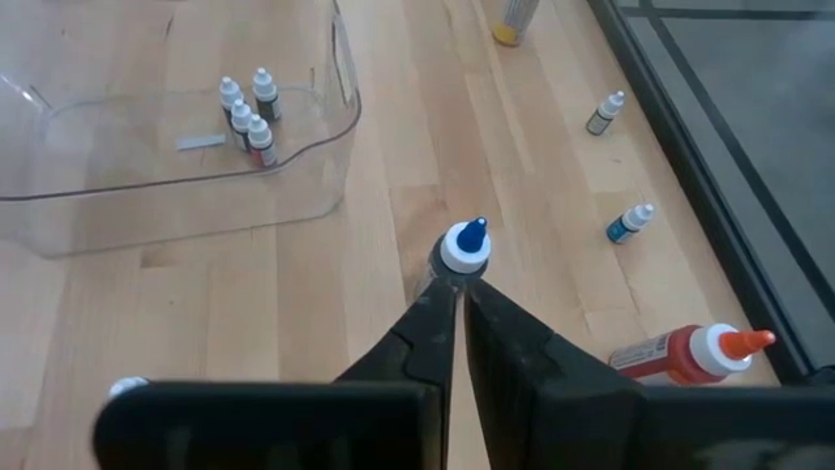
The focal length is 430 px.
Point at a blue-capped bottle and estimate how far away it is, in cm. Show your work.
Pixel: (459, 255)
Edge pixels: (443, 235), (457, 286)
Apparent span = √((457 - 443)² + (286 - 235)²) = 53 px
Real span ≈ 3.2 cm
Distance from the camera = focal length · real span / apparent span = 430 · 3.2 / 53 = 26.0 cm
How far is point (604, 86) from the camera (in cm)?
45.6
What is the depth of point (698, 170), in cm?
39.4
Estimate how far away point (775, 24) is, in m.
2.032
